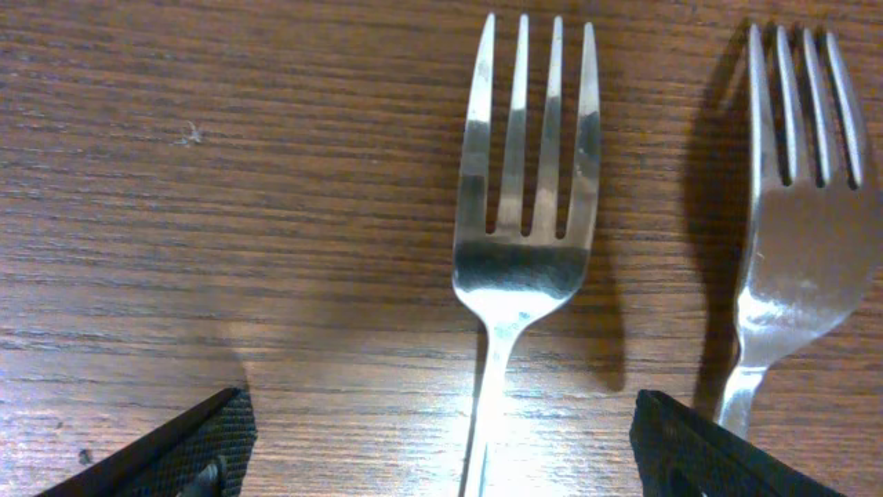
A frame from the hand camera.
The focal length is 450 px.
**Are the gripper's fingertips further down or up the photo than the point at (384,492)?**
up

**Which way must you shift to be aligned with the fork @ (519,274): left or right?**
right

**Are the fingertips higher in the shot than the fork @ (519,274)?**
no

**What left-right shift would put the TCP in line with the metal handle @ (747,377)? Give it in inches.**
right 2.7 inches

